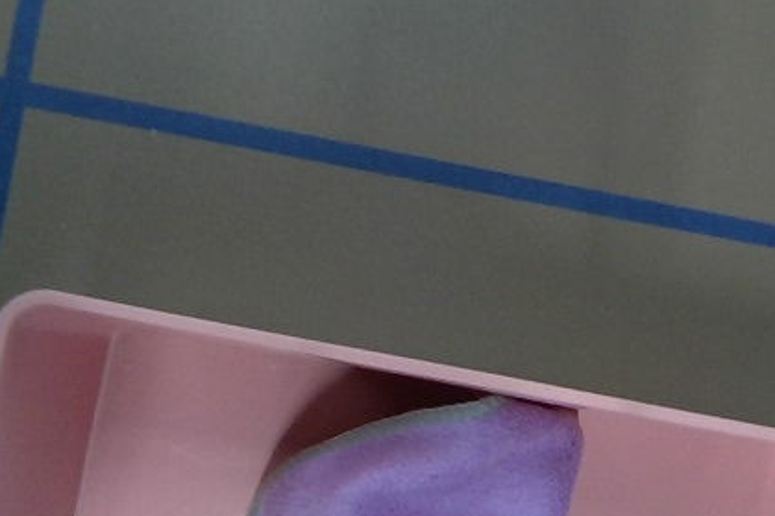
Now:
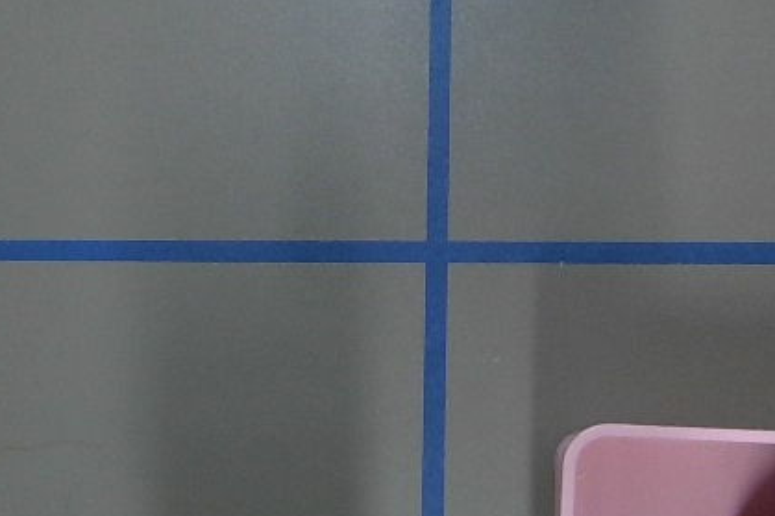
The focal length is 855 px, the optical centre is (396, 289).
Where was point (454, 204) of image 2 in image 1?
[43, 41]
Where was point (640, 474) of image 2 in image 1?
[193, 373]
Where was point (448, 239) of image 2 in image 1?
[30, 80]
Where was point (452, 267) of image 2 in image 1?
[28, 112]
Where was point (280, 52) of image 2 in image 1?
out of view
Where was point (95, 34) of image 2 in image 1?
out of view
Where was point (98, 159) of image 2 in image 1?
out of view
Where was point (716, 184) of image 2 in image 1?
[338, 75]
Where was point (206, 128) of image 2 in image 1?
out of view
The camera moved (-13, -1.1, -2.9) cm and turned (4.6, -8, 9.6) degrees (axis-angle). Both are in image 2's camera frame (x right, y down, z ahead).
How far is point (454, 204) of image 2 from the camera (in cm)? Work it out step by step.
Match in image 1: (43, 41)
Lens distortion: small
With the camera's turn undone = (43, 41) rotated by (-4.6, 8, -9.6) degrees = (152, 172)
Shift in x = 152 - 454 = -302 px
Pixels from centre = 152 - 396 = -244 px
Depth = (focal length × move right - pixels from centre × move ahead) / shift = (855 × (-13) - (-244) × (-2.9)) / (-302) = (-11115 - 707.6) / (-302) = -11822.6 / (-302) = 39.1 cm
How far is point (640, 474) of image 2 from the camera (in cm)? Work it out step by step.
Match in image 1: (193, 373)
Lens distortion: small
With the camera's turn undone = (193, 373) rotated by (-4.6, 8, -9.6) degrees = (336, 463)
Shift in x = 336 - 640 = -304 px
Pixels from centre = 336 - 396 = -60 px
Depth = (focal length × move right - pixels from centre × move ahead) / shift = (855 × (-13) - (-60) × (-2.9)) / (-304) = (-11115 - 174) / (-304) = -11289 / (-304) = 37.1 cm
